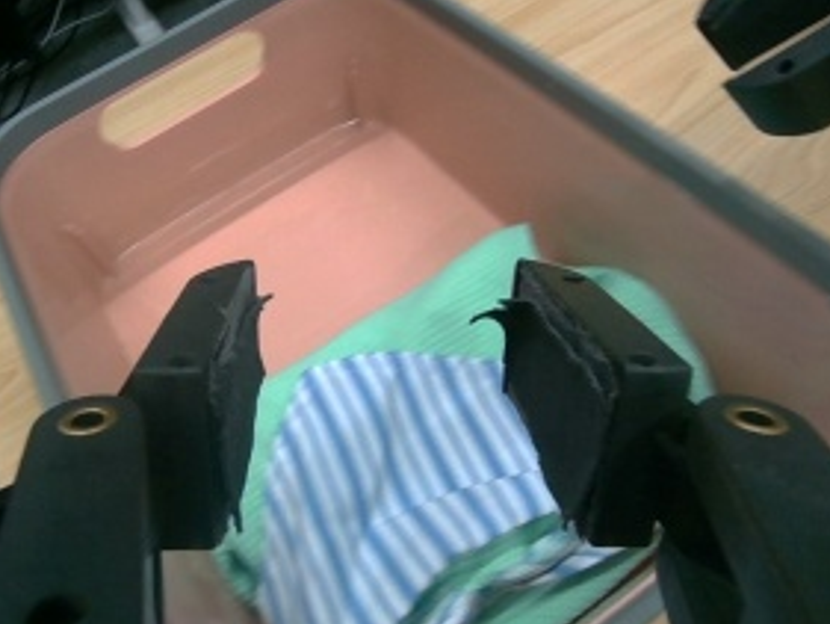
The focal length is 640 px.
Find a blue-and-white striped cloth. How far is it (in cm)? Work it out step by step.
Location: (403, 480)
Endpoints: (268, 507), (518, 526)
Size in the image = sqrt((518 - 268)^2 + (526 - 507)^2) = 251 px
Real size ≈ 8.0 cm
Distance from the camera = focal length * real size / size in the image = 640 * 8.0 / 251 = 20.4 cm
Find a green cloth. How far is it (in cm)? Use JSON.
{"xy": [423, 326], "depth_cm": 24.0}
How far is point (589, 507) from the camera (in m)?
0.082
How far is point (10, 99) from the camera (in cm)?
162.7
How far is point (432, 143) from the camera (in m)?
0.309
